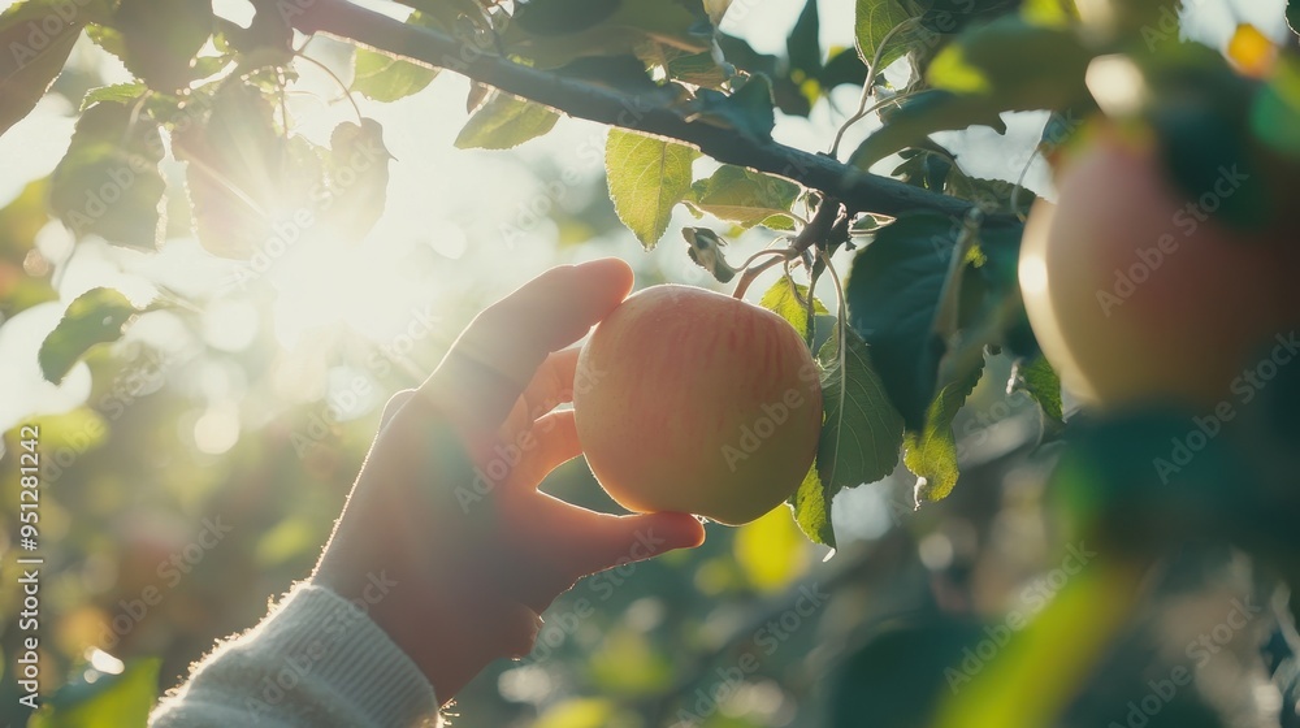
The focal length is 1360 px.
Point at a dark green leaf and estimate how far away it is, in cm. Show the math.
Location: (902, 307)
Opposite edges: (905, 216), (908, 427)
Apparent span = √((908 - 905)² + (427 - 216)²) = 211 px
Actual span ≈ 6.2 cm
Depth = focal length · actual span / apparent span = 1360 · 6.2 / 211 = 40.0 cm
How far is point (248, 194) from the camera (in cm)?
52.1
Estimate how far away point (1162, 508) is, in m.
0.24
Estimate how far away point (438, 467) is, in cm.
52.7
